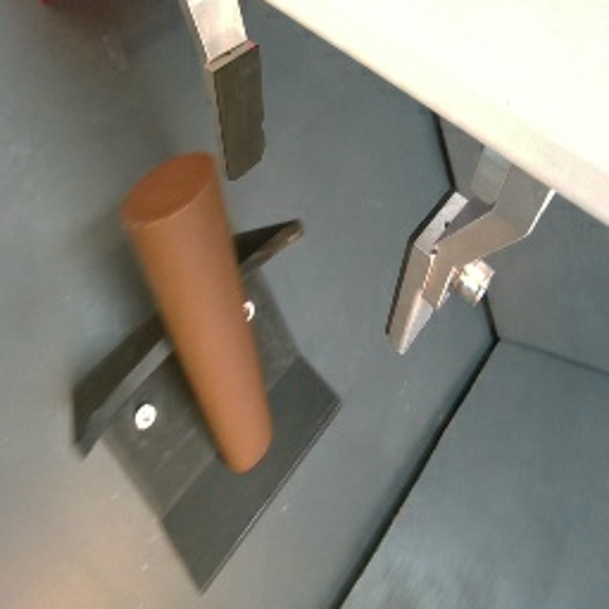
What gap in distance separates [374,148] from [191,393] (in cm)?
20.4

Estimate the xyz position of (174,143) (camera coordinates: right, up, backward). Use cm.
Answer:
(-7.4, 7.2, -22.2)

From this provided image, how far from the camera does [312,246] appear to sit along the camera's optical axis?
0.277 m

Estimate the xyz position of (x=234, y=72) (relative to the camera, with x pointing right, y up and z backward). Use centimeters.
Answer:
(-2.2, 6.0, -12.8)

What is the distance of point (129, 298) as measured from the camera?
0.212 metres

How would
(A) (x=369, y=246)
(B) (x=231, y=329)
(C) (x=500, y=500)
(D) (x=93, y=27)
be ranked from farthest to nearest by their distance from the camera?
1. (C) (x=500, y=500)
2. (A) (x=369, y=246)
3. (D) (x=93, y=27)
4. (B) (x=231, y=329)

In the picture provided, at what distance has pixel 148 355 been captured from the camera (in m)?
0.162

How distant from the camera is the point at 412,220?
0.333 meters

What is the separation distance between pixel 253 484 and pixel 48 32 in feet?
0.706

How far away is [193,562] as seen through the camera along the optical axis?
0.682 ft

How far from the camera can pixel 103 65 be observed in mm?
201

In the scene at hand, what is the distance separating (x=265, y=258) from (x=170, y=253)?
7.0cm

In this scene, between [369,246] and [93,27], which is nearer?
[93,27]

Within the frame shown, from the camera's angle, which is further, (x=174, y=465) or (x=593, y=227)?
(x=593, y=227)

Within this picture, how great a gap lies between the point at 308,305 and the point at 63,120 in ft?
0.564

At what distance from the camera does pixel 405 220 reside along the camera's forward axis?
0.328m

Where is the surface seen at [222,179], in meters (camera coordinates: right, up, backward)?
(-0.048, 0.060, -0.238)

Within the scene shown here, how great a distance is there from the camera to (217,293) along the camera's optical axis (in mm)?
142

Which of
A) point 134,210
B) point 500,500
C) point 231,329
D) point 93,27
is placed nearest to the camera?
point 134,210

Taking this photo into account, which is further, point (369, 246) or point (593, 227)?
point (593, 227)

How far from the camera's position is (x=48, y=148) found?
189 millimetres

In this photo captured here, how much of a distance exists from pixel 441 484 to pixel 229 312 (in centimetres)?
26.8

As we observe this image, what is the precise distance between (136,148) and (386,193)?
197 mm
